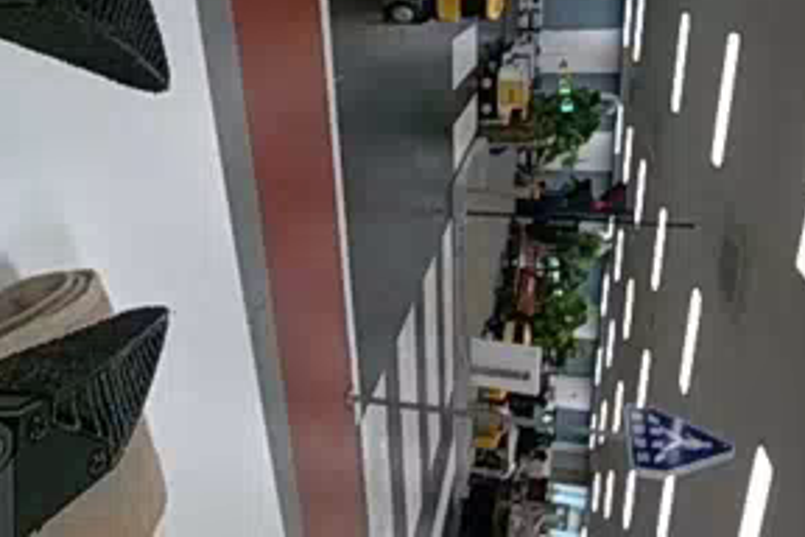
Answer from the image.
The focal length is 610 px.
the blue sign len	0.5 m
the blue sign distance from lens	3.0 m
